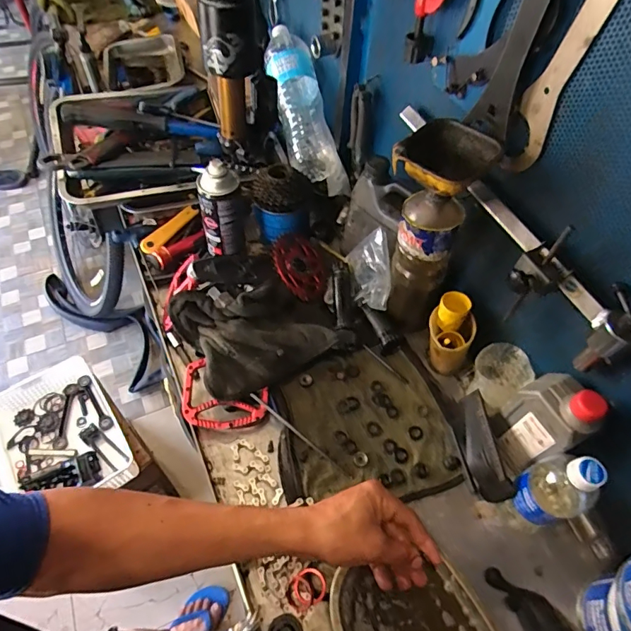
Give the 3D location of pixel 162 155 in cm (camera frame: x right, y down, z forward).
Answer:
(-27.3, -28.6, 81.2)

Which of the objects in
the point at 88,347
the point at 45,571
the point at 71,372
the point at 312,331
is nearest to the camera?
the point at 45,571

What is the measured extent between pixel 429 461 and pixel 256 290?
0.348m

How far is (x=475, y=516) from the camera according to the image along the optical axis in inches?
22.67

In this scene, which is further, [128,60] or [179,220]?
[128,60]

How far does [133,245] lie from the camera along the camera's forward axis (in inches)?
31.11

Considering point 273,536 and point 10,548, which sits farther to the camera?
point 273,536

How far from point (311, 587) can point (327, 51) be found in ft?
2.637

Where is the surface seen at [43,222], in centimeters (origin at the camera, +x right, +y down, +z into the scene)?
(-119.2, -40.6, 199.0)

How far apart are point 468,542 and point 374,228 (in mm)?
440

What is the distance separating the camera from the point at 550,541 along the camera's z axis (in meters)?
0.576

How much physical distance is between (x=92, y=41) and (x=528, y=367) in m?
1.413

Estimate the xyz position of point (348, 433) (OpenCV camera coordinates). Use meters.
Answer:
(0.045, 0.163, 0.628)

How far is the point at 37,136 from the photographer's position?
232.3 centimetres

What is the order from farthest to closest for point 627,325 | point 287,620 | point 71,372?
point 71,372 → point 287,620 → point 627,325

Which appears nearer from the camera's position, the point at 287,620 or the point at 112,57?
the point at 287,620

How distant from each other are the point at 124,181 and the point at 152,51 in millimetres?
609

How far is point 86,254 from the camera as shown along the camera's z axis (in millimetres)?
1846

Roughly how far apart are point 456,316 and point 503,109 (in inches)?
10.34

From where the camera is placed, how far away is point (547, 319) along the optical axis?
1.748 ft

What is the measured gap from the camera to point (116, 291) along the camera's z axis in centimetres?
161.0

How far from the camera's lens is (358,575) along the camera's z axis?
20.57 inches

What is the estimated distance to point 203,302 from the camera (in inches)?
25.46
